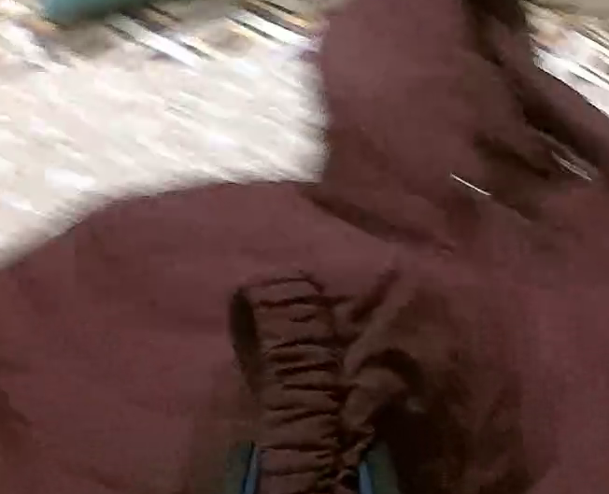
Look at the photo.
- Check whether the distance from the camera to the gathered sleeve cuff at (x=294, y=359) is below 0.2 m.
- Yes.
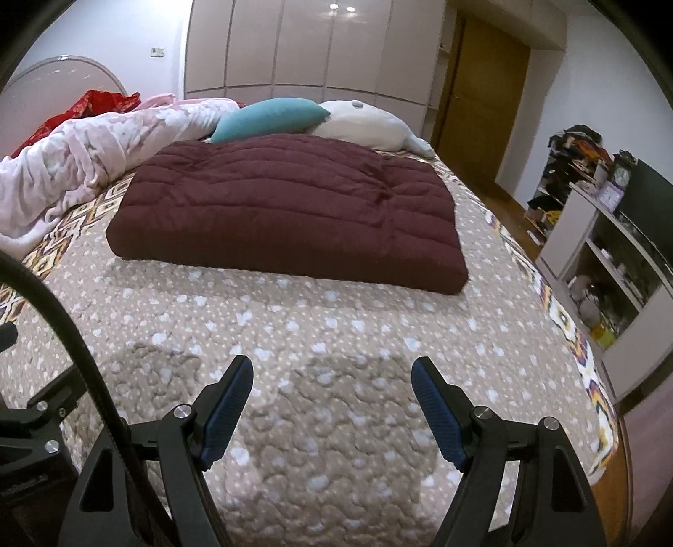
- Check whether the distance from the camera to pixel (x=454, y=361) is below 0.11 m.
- No.
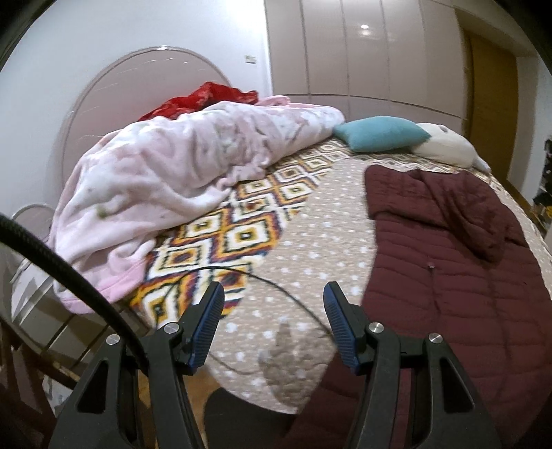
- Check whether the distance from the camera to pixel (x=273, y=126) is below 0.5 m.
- No.
